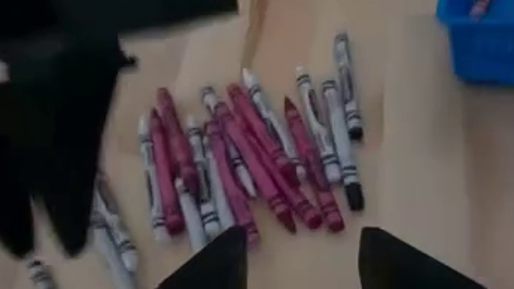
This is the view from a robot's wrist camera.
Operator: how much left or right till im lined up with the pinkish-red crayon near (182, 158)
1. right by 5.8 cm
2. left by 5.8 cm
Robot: 2
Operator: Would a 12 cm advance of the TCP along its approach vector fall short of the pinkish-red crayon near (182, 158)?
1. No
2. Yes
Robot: 2
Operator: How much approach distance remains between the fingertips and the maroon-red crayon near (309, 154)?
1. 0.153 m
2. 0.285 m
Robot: 1
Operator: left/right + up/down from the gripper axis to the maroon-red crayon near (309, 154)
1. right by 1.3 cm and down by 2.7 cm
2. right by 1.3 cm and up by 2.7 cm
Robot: 1
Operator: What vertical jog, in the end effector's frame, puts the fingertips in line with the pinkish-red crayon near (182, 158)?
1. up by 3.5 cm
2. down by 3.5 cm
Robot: 2
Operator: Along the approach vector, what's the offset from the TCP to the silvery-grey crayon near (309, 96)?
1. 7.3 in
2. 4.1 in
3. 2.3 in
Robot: 1
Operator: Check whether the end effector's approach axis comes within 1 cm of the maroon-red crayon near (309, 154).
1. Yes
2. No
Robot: 2
